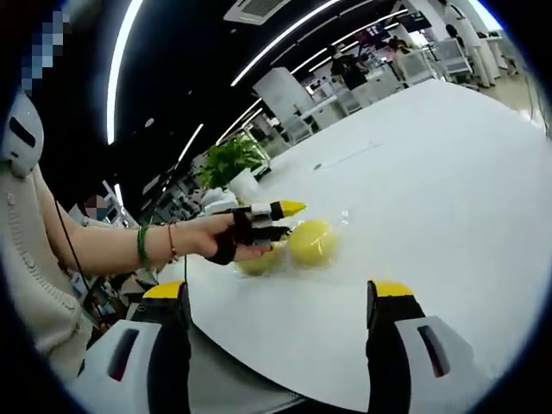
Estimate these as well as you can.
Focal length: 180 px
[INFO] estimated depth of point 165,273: 0.978m.
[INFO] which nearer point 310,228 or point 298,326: Point 298,326.
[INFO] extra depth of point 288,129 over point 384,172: 3.248m.
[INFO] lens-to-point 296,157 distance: 0.979m.
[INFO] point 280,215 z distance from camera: 0.315m.
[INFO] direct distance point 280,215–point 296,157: 0.726m.
